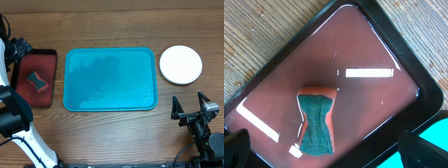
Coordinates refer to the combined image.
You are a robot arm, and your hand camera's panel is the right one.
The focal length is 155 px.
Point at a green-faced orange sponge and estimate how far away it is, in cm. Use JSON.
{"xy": [316, 121], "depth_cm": 20.2}
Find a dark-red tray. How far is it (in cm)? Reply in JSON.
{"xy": [267, 87], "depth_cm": 21.8}
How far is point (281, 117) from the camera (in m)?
0.230
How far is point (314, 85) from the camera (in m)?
0.220
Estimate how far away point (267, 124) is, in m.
0.232
